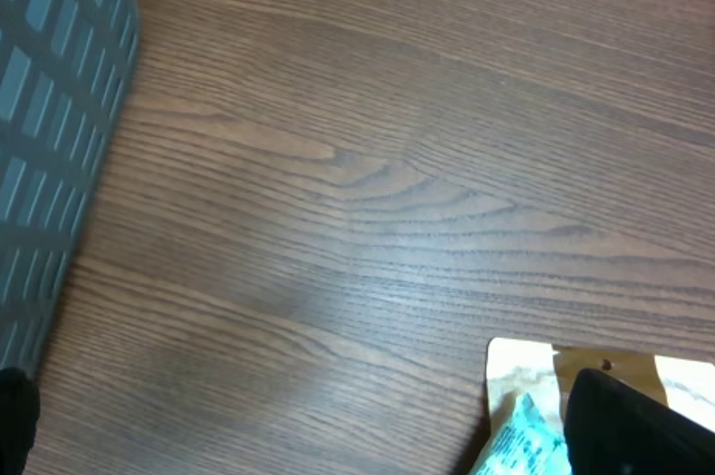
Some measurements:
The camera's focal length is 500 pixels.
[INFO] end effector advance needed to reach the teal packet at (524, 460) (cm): 13.3
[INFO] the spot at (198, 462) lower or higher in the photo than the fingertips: lower
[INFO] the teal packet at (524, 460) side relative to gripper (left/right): right
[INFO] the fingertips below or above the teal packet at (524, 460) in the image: above
